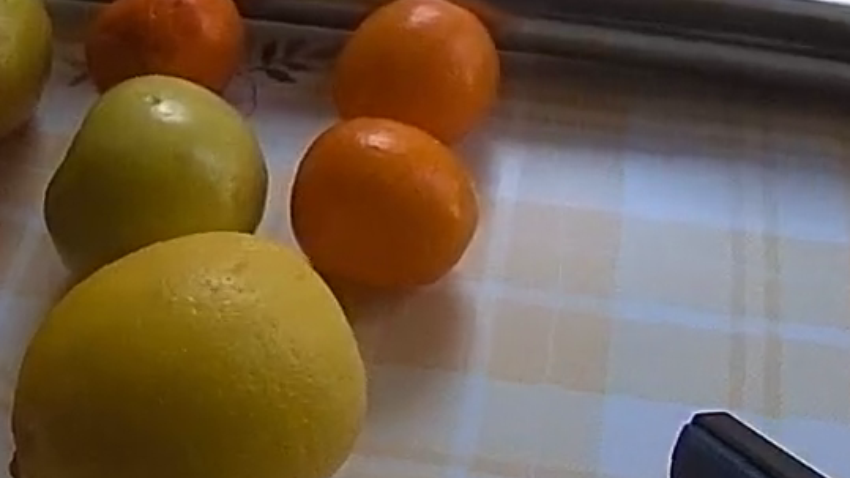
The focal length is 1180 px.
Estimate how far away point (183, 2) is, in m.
0.272
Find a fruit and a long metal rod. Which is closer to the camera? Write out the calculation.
Fruit: at (188, 403), depth: about 18.8 cm
Long metal rod: at (565, 5), depth: about 28.3 cm
Comparison: 18.8 < 28.3
Closer: fruit
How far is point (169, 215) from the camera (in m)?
0.231
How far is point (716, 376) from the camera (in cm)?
23.5
